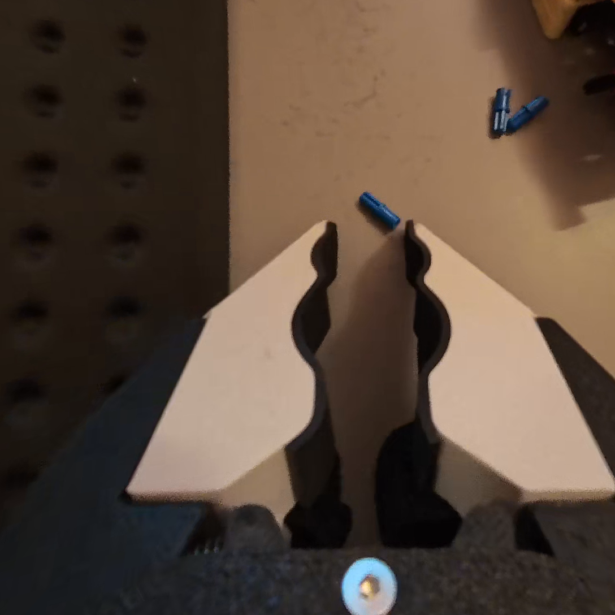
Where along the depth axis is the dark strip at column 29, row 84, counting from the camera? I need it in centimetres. 14.6cm
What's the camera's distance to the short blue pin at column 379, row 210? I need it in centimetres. 14.7cm
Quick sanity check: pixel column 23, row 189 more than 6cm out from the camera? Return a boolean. true
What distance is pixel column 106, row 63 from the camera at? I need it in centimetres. 14.7cm
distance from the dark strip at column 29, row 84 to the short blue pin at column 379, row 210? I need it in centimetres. 11.1cm
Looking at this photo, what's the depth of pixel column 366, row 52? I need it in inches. 6.2in
